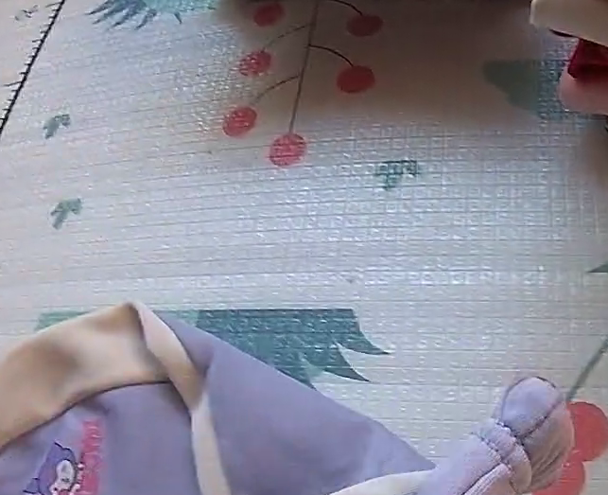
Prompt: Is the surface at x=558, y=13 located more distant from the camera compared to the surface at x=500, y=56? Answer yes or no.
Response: No

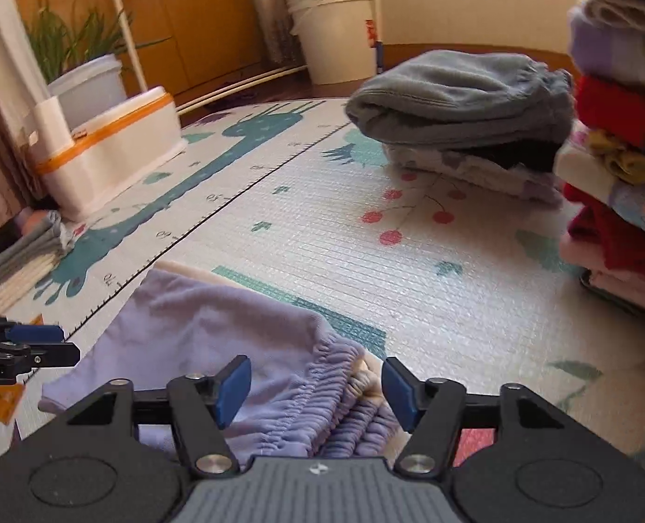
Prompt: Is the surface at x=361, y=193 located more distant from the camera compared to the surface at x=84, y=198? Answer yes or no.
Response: No

